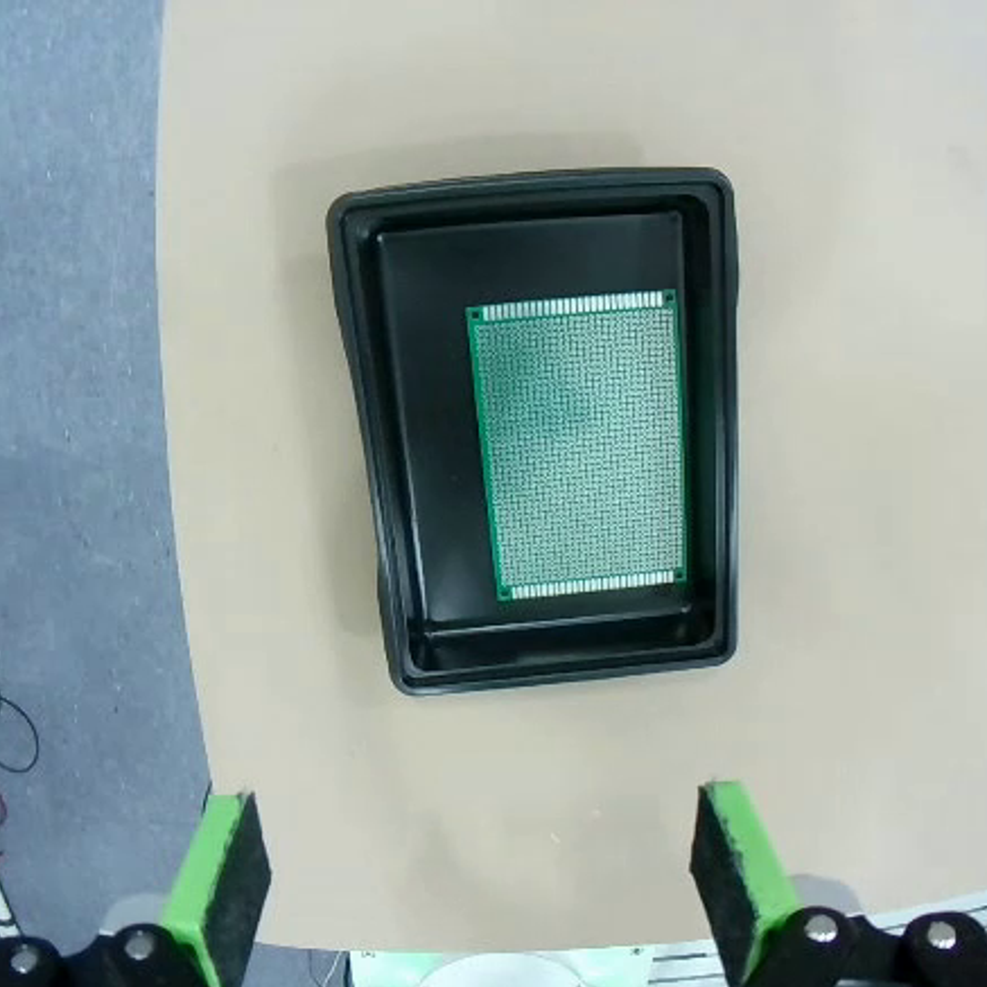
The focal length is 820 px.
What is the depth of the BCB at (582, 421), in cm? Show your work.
Physical size ≈ 11.9 cm
Edge pixels: (571, 298), (598, 591)
Size in pixels = √((598 − 571)² + (591 − 298)²) = 294 px
Distance = focal length × physical size ÷ size in pixels = 820 × 11.9 ÷ 294 = 33.2 cm
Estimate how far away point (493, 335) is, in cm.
29.7
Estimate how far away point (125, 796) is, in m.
1.413
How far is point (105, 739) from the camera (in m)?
1.366
